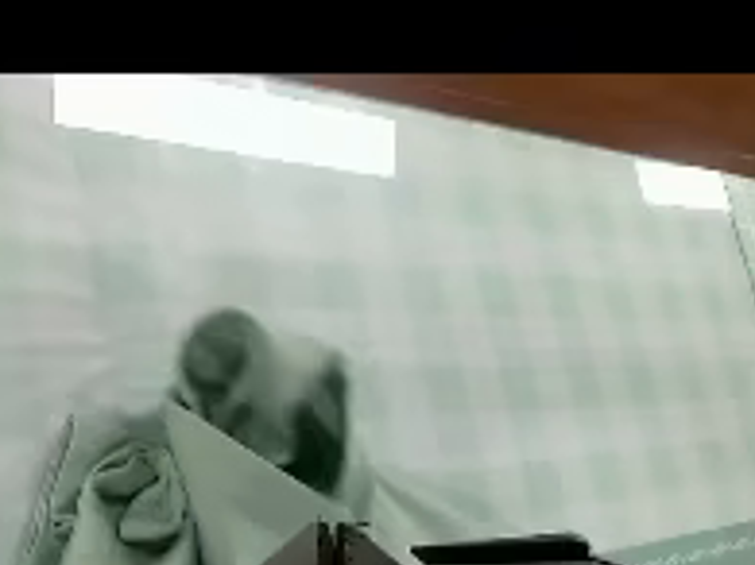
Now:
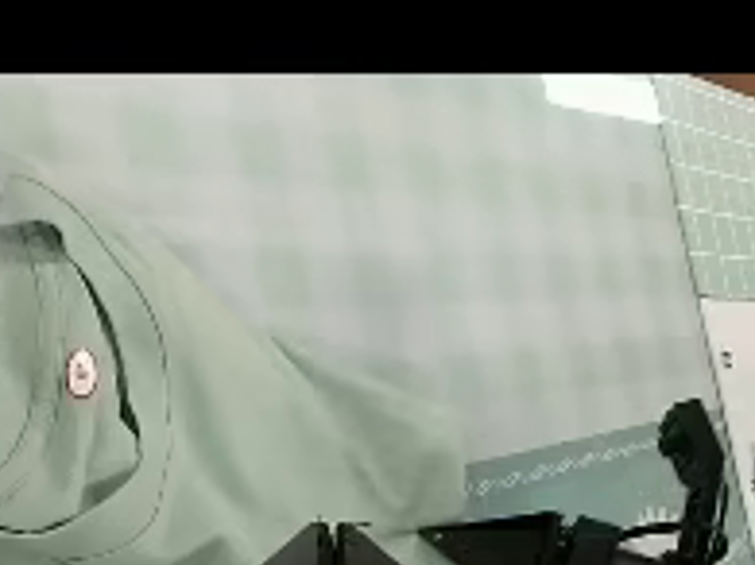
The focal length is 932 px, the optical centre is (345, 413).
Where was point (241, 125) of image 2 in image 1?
[322, 257]
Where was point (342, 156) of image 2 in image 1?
[417, 279]
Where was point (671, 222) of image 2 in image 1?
[753, 323]
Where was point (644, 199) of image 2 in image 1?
[723, 302]
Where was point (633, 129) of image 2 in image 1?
[708, 235]
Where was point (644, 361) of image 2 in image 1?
[729, 461]
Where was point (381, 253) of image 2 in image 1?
[455, 366]
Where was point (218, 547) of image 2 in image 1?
out of view
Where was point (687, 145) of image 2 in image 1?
out of view
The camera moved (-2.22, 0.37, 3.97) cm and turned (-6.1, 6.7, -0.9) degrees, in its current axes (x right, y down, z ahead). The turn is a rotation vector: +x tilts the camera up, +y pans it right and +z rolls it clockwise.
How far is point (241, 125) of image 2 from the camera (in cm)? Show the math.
In image 1: (322, 257)
Lens distortion: small
Corrected for the turn = (322, 257) rotated by (6.1, -6.7, 0.9) degrees = (213, 149)
Parallax in x = 213 − 241 = -28 px
Pixels from centre = 213 − 345 = -132 px
Depth = (focal length × move right − pixels from centre × move ahead) ÷ parallax = (932 × (-2.22) − (-132) × 3.97) ÷ (-28) = (-2069.04 − (-524.04)) ÷ (-28) = -1545 ÷ (-28) = 55.2 cm
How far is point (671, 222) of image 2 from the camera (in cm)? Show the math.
In image 1: (753, 323)
Lens distortion: small
Corrected for the turn = (753, 323) rotated by (6.1, -6.7, 0.9) degrees = (636, 233)
Parallax in x = 636 − 671 = -35 px
Pixels from centre = 636 − 345 = 291 px
Depth = (focal length × move right − pixels from centre × move ahead) ÷ parallax = (932 × (-2.22) − 291 × 3.97) ÷ (-35) = (-2069.04 − 1155.27) ÷ (-35) = -3224.31 ÷ (-35) = 92.1 cm
